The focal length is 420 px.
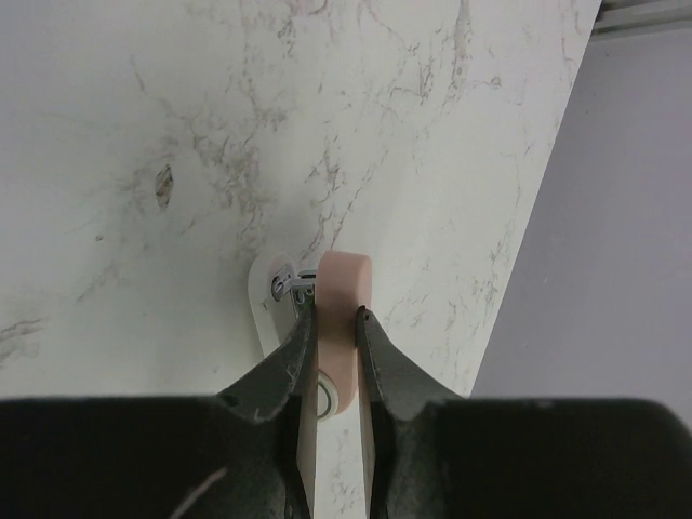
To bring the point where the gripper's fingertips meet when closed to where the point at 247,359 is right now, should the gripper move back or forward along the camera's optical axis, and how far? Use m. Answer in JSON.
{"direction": "forward", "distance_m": 0.025}

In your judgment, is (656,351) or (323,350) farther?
(656,351)

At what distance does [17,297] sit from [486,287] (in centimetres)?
27.7

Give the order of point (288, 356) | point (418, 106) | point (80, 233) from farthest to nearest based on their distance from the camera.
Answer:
point (418, 106), point (80, 233), point (288, 356)

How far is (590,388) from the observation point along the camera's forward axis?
1.136ft

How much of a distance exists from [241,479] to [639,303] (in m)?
0.387

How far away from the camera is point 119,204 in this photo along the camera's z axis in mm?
128

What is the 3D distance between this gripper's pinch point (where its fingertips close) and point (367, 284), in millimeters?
16

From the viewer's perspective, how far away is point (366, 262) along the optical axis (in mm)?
147

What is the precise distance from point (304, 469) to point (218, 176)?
104 mm

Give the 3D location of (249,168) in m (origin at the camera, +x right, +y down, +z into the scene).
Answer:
(-0.035, -0.034, 0.157)

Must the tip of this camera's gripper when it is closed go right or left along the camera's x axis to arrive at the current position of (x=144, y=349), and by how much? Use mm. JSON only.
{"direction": "left", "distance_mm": 66}

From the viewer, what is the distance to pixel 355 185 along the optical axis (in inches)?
7.73

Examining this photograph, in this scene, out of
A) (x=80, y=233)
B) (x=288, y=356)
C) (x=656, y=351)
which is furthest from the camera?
(x=656, y=351)

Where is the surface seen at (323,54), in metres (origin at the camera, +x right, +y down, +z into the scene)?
(-0.008, -0.083, 0.169)

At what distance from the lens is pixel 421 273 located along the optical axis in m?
0.249

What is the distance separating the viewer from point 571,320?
36.9 cm

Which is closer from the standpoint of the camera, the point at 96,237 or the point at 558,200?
the point at 96,237

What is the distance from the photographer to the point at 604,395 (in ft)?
1.110

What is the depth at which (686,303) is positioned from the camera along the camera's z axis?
322 millimetres

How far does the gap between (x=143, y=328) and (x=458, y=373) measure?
235mm

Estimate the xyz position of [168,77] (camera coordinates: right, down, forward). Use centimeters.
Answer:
(-5.5, -5.7, 13.0)

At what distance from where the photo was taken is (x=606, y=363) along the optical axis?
13.55 inches

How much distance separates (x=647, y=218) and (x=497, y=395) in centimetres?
20.0

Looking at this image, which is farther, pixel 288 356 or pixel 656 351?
pixel 656 351

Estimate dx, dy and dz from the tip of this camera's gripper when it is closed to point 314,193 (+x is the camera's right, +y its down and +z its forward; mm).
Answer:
(-11, -49, 32)

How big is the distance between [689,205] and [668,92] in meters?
0.108
